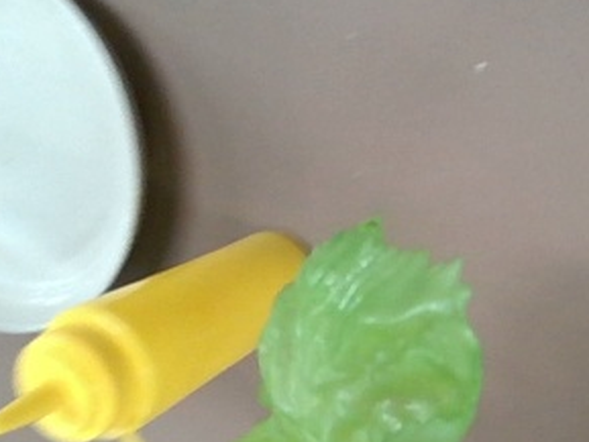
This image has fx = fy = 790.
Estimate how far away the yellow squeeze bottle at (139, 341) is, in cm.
28.4
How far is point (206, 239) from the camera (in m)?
0.398
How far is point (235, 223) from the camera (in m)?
0.390
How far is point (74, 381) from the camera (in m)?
0.247
